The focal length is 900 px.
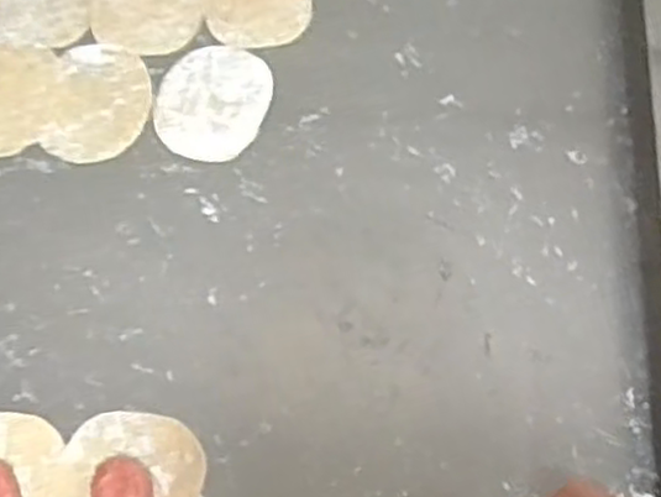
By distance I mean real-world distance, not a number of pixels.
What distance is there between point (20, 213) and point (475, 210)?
28.1 cm

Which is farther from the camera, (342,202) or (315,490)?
(342,202)

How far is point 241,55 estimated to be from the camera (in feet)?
1.977

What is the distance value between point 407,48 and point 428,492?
295 mm

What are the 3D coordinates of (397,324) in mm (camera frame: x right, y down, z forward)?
(39, 45, 525)

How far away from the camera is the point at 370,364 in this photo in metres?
0.515

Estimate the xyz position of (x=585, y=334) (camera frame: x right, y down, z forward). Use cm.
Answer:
(15.0, 5.1, 52.0)

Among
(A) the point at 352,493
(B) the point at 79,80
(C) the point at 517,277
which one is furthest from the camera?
(B) the point at 79,80

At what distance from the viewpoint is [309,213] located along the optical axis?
55.4 centimetres

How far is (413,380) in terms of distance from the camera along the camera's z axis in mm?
511

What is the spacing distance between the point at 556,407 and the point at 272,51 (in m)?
0.296

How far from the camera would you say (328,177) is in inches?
22.17

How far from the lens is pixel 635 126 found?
0.578 m

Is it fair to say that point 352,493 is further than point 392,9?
No

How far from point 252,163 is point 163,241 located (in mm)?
74

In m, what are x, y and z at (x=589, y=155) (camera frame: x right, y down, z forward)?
(0.166, -0.060, 0.569)

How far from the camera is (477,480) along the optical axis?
48.3 centimetres

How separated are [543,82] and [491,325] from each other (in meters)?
0.178

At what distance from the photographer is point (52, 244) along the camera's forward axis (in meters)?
0.551

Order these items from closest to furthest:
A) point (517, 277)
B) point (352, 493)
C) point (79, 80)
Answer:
point (352, 493), point (517, 277), point (79, 80)

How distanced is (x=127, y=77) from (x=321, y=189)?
15.4 cm

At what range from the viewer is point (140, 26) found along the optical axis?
61.6cm

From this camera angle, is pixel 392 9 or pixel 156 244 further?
pixel 392 9
